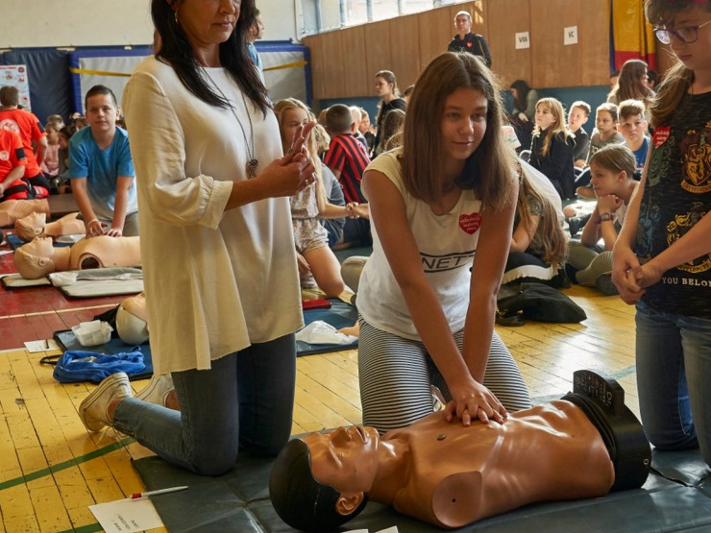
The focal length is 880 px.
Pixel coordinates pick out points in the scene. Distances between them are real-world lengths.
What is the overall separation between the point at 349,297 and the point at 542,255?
1.25 m

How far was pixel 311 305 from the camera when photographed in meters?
5.41

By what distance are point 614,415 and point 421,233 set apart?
0.79 meters

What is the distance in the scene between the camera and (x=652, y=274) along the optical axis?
257 centimetres

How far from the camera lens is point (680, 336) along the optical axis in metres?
2.67

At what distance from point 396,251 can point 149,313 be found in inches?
30.9

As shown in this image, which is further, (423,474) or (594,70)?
(594,70)

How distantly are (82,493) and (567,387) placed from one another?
1949mm

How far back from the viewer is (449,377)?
8.30 ft

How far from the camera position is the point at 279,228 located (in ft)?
9.37

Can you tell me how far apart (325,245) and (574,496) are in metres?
3.51

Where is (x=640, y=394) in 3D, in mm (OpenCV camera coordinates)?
(925, 415, 2851)

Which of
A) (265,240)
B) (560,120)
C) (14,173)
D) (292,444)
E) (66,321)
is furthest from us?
(14,173)

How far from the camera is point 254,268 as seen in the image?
278 centimetres

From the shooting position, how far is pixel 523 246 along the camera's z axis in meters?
4.94

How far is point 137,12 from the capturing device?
18172 mm

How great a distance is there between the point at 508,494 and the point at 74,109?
16.9 meters

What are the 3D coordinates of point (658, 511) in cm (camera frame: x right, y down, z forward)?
(83, 67, 241)

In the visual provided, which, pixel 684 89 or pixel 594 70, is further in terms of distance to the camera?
pixel 594 70

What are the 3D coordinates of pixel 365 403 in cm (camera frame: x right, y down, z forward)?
(3, 43, 276)

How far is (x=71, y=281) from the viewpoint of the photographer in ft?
21.0

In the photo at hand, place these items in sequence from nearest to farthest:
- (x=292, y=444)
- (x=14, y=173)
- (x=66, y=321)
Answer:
(x=292, y=444), (x=66, y=321), (x=14, y=173)
